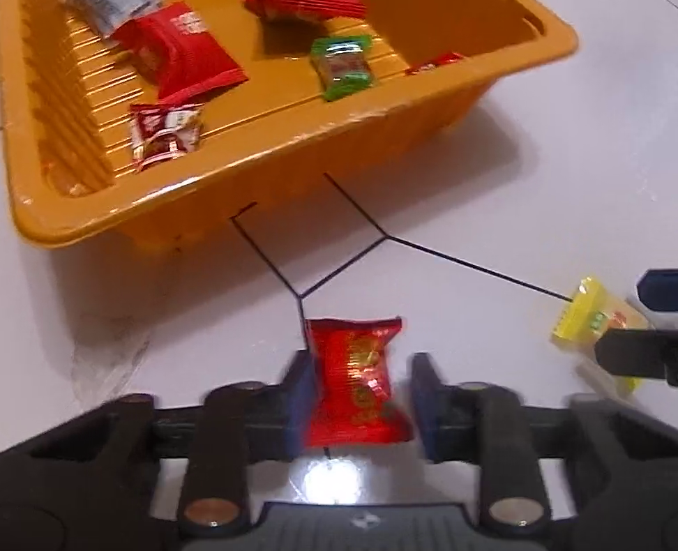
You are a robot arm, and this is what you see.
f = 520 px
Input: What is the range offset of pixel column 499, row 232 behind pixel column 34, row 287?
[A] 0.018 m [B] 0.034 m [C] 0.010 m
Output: B
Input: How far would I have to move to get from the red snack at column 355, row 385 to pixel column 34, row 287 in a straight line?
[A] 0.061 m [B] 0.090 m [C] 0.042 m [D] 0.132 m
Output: D
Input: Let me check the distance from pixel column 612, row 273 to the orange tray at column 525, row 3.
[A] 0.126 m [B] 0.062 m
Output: A
